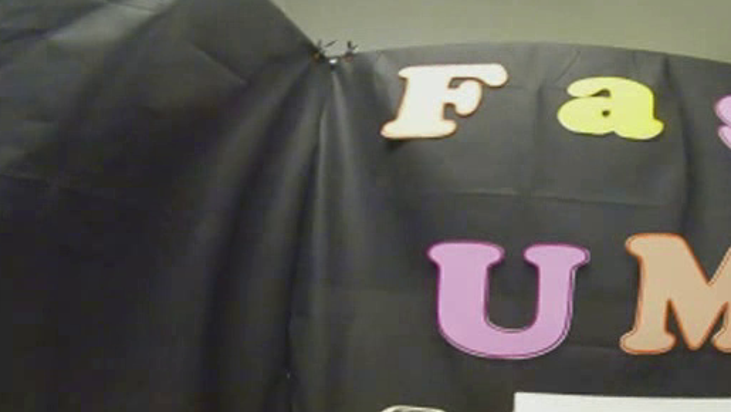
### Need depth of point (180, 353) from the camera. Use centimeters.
Somewhere near 67.1 centimeters.

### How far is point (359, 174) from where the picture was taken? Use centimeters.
That's 101.0 centimeters.

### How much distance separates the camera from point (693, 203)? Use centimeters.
It's roughly 74.8 centimeters from the lens.

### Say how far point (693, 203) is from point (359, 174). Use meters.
Somewhere around 0.712 meters.

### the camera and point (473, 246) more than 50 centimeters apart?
Yep.

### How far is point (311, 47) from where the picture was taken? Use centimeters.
Its depth is about 106.6 centimeters.

